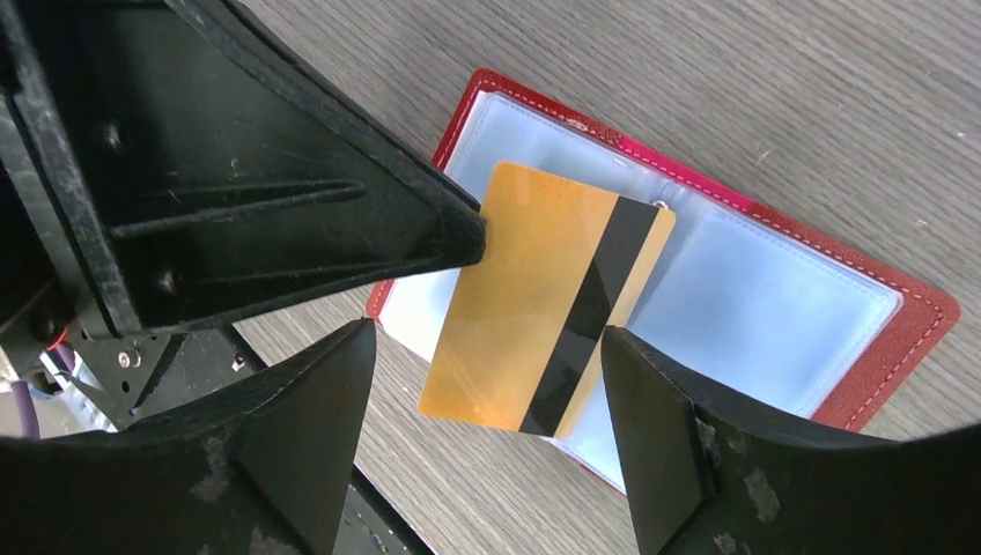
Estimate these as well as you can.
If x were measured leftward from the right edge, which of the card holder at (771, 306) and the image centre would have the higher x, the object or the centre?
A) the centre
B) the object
A
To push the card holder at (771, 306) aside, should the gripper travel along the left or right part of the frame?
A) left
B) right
B
